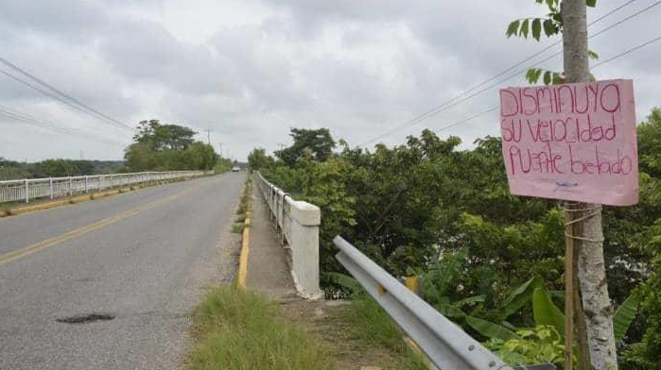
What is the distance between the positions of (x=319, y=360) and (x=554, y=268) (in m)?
3.06

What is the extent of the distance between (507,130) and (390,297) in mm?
1513

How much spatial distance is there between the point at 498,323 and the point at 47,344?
160 inches

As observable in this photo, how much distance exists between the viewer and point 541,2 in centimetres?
284

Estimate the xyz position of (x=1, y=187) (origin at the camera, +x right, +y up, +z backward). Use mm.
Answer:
(-11625, -85, -18714)

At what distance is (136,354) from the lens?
4412mm

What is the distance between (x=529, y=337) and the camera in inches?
179

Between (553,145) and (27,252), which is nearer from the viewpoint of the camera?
(553,145)

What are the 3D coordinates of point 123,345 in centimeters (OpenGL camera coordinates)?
(-181, -141, -461)

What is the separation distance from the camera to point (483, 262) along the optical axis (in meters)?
6.93

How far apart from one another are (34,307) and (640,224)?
283 inches

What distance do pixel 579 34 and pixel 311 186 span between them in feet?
25.5

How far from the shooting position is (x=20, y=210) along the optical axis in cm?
1774

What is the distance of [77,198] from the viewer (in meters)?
23.0

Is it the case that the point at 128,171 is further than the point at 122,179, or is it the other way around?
the point at 128,171

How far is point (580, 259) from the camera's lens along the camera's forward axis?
8.18 ft

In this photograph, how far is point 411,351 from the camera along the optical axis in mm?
3867

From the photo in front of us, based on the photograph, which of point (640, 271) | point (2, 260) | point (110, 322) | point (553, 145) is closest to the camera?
point (553, 145)

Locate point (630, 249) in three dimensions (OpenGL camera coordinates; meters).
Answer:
(3.55, -0.77, -6.22)

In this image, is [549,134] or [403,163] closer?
[549,134]

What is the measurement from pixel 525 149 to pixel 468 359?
40.8 inches

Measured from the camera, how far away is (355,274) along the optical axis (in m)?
4.54

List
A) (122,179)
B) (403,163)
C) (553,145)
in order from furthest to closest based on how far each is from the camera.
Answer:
(122,179)
(403,163)
(553,145)
